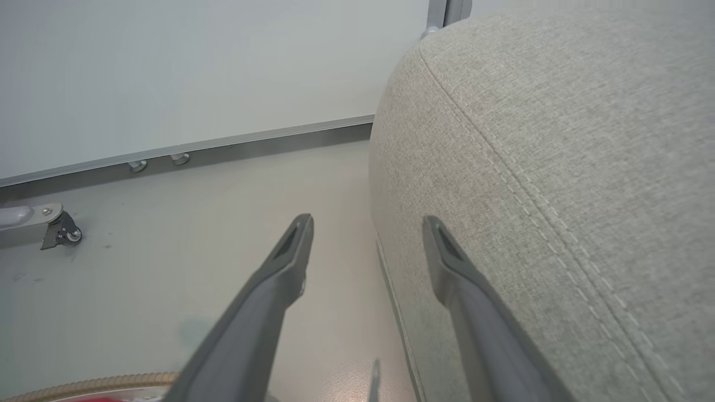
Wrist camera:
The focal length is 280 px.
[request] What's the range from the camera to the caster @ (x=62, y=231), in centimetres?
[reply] Maybe 48 cm.
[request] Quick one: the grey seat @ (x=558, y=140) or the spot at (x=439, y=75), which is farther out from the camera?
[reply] My answer is the spot at (x=439, y=75).
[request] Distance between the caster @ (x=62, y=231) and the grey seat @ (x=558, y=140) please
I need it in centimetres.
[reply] Straight line: 74 cm.
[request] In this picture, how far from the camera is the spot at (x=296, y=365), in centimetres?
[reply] Estimated at 37 cm.
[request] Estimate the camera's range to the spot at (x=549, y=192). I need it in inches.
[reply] Its depth is about 5 in.
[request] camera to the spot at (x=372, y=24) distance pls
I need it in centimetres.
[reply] Roughly 45 cm from the viewpoint.
